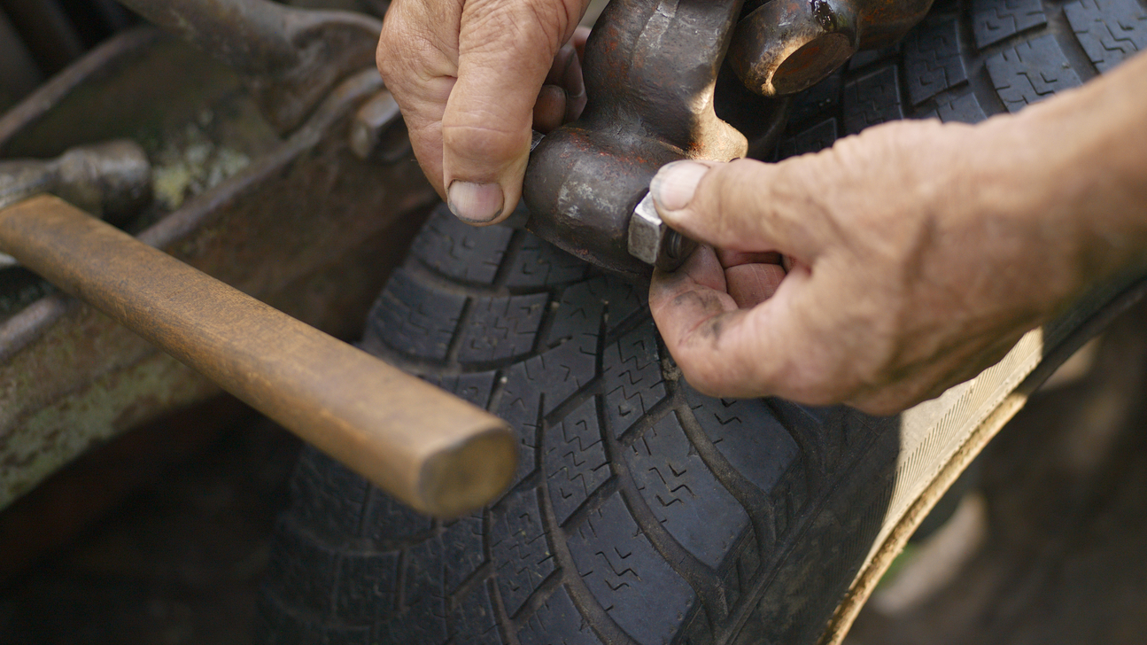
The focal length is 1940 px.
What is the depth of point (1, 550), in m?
1.031
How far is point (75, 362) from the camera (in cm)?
83.4
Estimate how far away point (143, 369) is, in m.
0.860
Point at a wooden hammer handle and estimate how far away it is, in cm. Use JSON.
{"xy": [270, 361], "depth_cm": 67.0}
